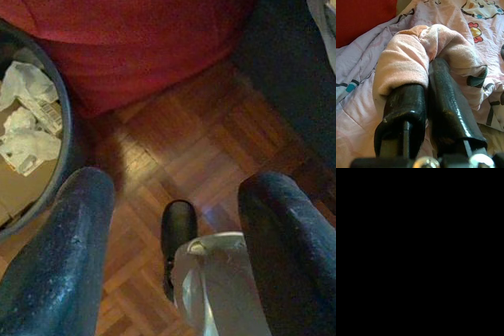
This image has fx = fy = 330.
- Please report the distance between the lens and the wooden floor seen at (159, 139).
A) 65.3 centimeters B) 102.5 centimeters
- A)
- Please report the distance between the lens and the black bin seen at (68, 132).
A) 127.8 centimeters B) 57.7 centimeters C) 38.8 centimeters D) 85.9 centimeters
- C)
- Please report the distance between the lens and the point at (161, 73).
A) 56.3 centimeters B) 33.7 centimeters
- A)
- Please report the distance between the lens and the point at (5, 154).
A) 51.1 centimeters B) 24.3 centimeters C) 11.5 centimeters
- A)
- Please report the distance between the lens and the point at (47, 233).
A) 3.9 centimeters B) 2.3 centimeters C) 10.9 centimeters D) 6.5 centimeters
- D)
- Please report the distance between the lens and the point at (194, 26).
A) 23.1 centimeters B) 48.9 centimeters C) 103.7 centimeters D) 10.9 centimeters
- B)
